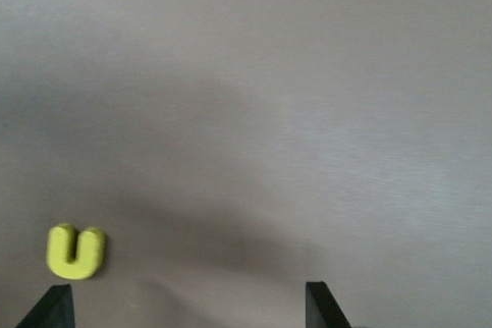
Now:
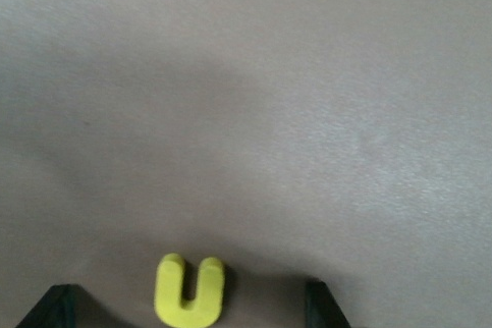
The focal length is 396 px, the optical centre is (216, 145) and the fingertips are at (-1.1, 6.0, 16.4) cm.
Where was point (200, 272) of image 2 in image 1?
[81, 237]
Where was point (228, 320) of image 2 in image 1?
[104, 273]
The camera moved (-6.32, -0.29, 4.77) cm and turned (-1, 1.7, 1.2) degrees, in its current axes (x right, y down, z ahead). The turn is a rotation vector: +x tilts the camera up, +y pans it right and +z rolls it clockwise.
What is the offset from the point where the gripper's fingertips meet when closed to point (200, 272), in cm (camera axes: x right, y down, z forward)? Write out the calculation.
Same point in image 1: (81, 237)
Lens distortion: small
Corrected for the turn = (81, 237) rotated by (1, -1.7, -1.2) degrees = (70, 234)
Shift in x = 70 - 200 = -130 px
Pixels from centre = 70 - 216 = -146 px
Depth = (focal length * move right - pixels from centre * move ahead) / shift = (396 * (-6.32) - (-146) * 4.77) / (-130) = (-2502.72 - (-696.42)) / (-130) = -1806.3 / (-130) = 13.9 cm
Right of the camera = (x - centre x) * depth / focal length = (200 - 216) * 13.9 / 396 = -0.6 cm
Down from the camera = (y - centre y) * depth / focal length = (272 - 145) * 13.9 / 396 = 4.5 cm
From the fingertips = (right, down, depth) - fingertips = (-0.6, 4.5, 13.9) - (-1.1, 6.0, 16.4) = (0.5, -1.5, -2.5) cm
Between the fingers? no
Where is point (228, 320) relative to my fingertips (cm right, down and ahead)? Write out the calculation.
Same point in image 1: (104, 273)
Lens distortion: small
Corrected for the turn = (104, 273) rotated by (1, -1.7, -1.2) degrees = (95, 269)
Shift in x = 95 - 228 = -133 px
Pixels from centre = 95 - 216 = -121 px
Depth = (focal length * move right - pixels from centre * move ahead) / shift = (396 * (-6.32) - (-121) * 4.77) / (-133) = (-2502.72 - (-577.17)) / (-133) = -1925.55 / (-133) = 14.5 cm
Right of the camera = (x - centre x) * depth / focal length = (228 - 216) * 14.5 / 396 = 0.4 cm
Down from the camera = (y - centre y) * depth / focal length = (320 - 145) * 14.5 / 396 = 6.4 cm
From the fingertips = (right, down, depth) - fingertips = (0.4, 6.4, 14.5) - (-1.1, 6.0, 16.4) = (1.5, 0.4, -1.9) cm
Between the fingers? yes
